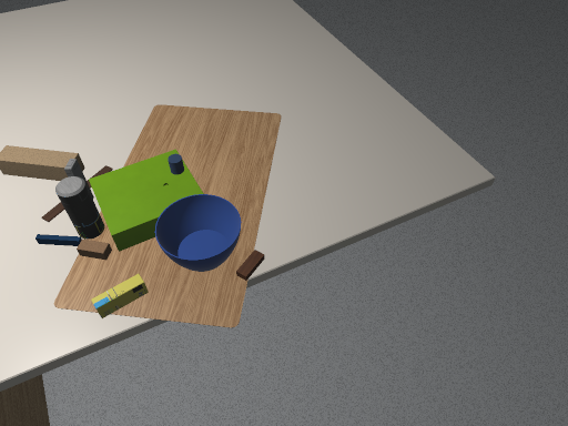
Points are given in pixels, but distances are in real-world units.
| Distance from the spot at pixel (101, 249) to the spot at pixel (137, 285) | 12.9 cm |
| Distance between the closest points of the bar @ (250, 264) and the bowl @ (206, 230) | 2.8 cm |
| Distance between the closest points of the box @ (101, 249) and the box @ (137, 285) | 9.3 cm |
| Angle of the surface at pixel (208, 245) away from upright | 90 deg |
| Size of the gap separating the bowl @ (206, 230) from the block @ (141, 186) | 1.1 cm |
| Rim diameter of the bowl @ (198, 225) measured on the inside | 15.4 cm |
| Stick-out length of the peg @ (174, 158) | 3.4 cm |
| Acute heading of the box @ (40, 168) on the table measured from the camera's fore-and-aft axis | 81 deg |
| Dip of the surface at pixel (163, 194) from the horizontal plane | 0 deg |
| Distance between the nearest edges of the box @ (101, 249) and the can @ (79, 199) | 1.3 cm |
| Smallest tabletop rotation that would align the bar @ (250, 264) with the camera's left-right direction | 57 deg |
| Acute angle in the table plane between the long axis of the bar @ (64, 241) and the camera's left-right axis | 4 deg |
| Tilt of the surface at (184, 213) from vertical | 19 deg |
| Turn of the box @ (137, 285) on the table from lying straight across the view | 37 deg |
